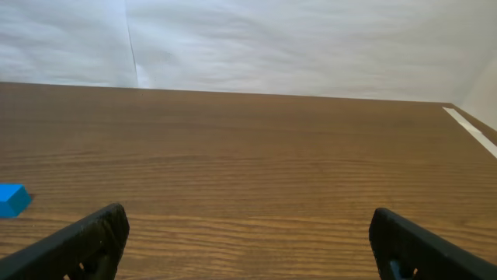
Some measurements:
**Question:** Tell me which way, left or right, the TCP should go for the blue cube at x=14, y=197.
**Answer:** left

**Question:** Given the gripper's current pointing direction, how far ahead of the fingertips is the blue cube at x=14, y=197?
**Answer:** ~14.3 cm

